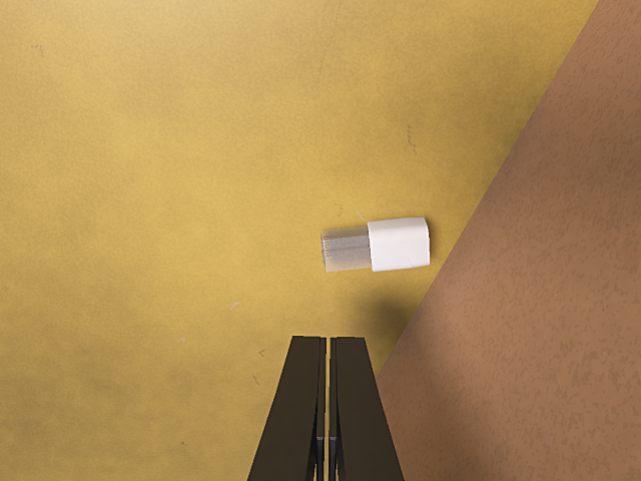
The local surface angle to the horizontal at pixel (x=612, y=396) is 90°.
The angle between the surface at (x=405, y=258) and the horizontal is 0°.
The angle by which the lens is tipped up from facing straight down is 27°.
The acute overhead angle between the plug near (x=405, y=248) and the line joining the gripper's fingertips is 8°.
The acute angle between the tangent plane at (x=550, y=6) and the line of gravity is 90°.
